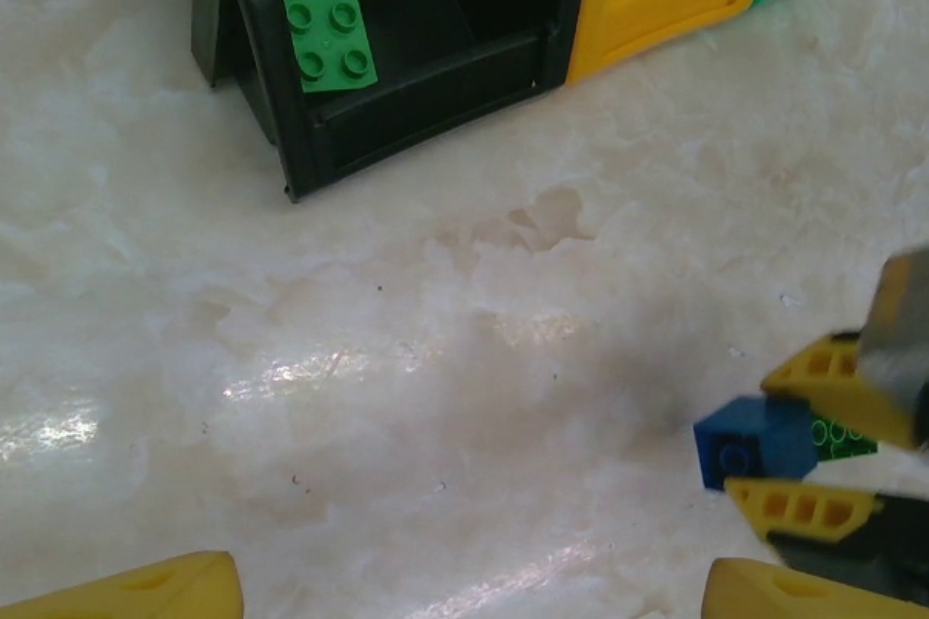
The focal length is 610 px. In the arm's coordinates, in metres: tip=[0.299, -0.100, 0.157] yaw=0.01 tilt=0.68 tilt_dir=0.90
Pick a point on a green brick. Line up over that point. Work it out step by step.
Green brick: at (332, 48)
Spot straight below the gripper: (293, 478)
Gap right in the image ~ 0.005 m
Gap up in the image ~ 0.151 m
Image right, in the arm's axes = (cos(yaw), sin(yaw)) = (cos(0.01), sin(0.01)) = (1.000, 0.010)
Image up, in the arm's axes = (-sin(yaw), cos(yaw)) = (-0.010, 1.000)
Move = gap right * image right + gap up * image up = 0.005 * (1.000, 0.010) + 0.151 * (-0.010, 1.000) = (0.003, 0.151) m
New position = tip + move = (0.299, -0.100) + (0.003, 0.151) = (0.302, 0.051) m
Length of the move = sqrt(0.003**2 + 0.151**2) = 0.151 m
Already lined up (within 0.02 m)? 0.151 >= 0.02, so no
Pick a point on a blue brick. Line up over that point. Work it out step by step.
Blue brick: at (757, 438)
Spot straight below the gripper: (293, 478)
Gap right in the image ~ 0.166 m
Gap up in the image ~ 0.014 m
Image right, in the arm's axes = (cos(yaw), sin(yaw)) = (cos(0.01), sin(0.01)) = (1.000, 0.010)
Image up, in the arm's axes = (-sin(yaw), cos(yaw)) = (-0.010, 1.000)
Move = gap right * image right + gap up * image up = 0.166 * (1.000, 0.010) + 0.014 * (-0.010, 1.000) = (0.166, 0.016) m
New position = tip + move = (0.299, -0.100) + (0.166, 0.016) = (0.465, -0.084) m
Length of the move = sqrt(0.166**2 + 0.016**2) = 0.167 m
Already lined up (within 0.02 m)? 0.167 >= 0.02, so no
